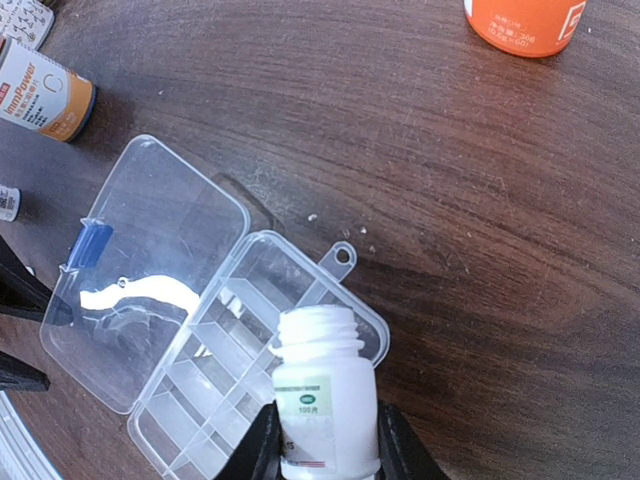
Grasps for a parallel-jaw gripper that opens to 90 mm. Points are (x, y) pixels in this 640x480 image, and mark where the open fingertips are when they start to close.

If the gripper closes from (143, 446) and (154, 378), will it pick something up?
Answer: Yes

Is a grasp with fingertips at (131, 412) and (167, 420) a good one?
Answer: Yes

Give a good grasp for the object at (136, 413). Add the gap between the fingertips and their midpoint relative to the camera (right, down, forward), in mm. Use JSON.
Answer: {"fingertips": [[125, 408], [175, 419]], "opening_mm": 40, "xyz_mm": [-92, 92, 144]}

